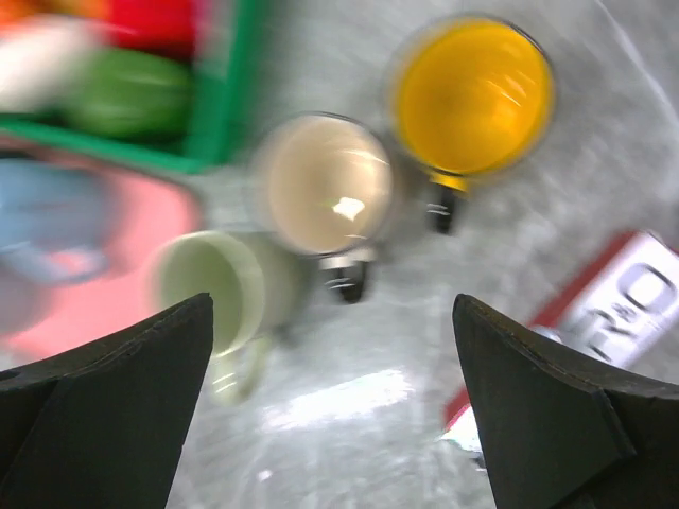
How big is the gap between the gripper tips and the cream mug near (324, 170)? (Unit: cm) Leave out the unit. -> 20.5
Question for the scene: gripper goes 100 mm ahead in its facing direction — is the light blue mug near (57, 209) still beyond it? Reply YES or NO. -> YES
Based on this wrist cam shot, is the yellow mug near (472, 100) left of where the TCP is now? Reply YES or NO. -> NO
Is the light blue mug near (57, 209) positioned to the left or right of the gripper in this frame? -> left
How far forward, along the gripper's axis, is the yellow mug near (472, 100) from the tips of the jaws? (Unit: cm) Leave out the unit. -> 19.8
